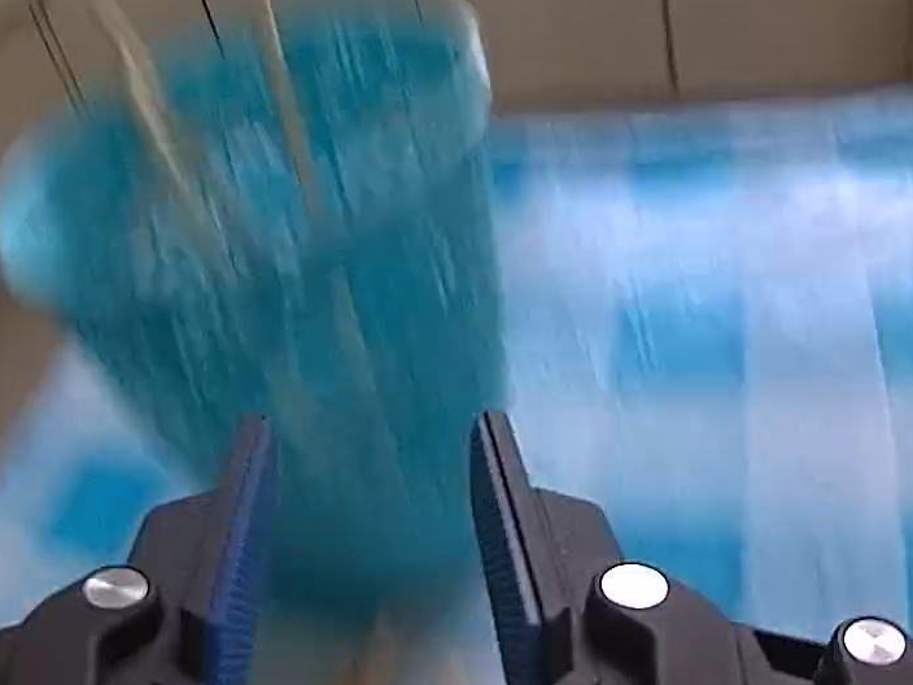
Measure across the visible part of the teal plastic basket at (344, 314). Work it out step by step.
Real span ~ 10.8 cm
Opposite edges: (65, 321), (498, 299)
Span in the image = sqrt((498 - 65)**2 + (321 - 299)**2) = 434 px
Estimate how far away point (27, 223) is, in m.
0.201
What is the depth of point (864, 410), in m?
0.251
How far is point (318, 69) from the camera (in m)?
0.254
